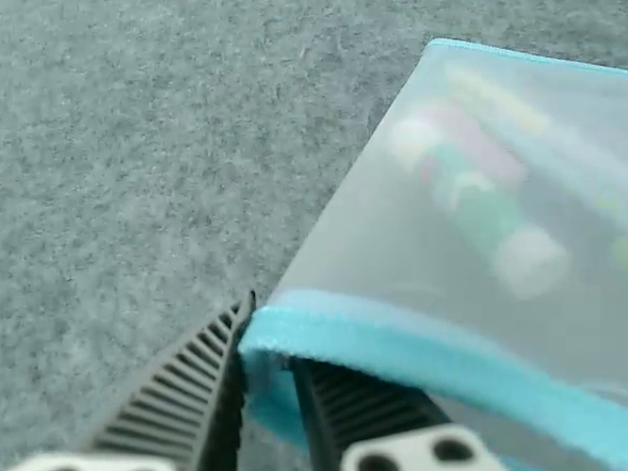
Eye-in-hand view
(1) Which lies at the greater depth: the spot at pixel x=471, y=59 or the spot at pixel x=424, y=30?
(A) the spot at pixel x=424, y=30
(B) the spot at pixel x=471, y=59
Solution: A
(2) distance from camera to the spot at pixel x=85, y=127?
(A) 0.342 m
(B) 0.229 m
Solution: B
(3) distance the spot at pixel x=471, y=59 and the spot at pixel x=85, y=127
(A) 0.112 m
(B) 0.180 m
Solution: B
